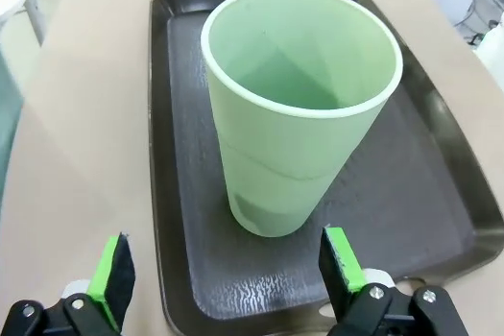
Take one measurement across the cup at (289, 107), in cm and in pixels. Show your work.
Physical size ≈ 8.0 cm
Edges: (200, 46), (352, 151)
Apparent size = √((352 - 200)² + (151 - 46)²) = 185 px
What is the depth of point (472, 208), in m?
0.27
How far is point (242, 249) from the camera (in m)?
0.25
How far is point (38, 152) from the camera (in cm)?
29.0
